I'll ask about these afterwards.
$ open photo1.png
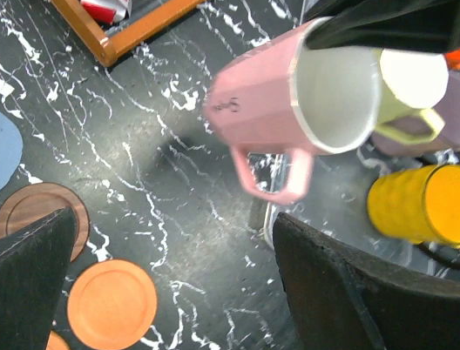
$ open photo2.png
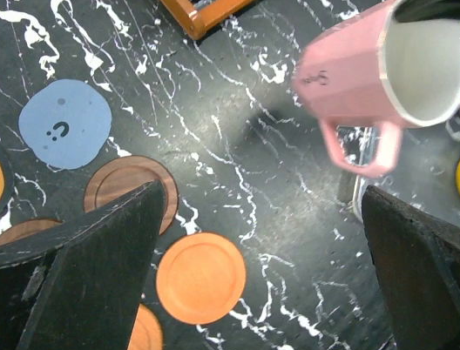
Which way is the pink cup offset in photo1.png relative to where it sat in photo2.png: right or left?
Left.
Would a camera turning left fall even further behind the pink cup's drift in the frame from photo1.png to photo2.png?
Yes.
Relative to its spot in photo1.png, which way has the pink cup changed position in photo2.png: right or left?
Right.
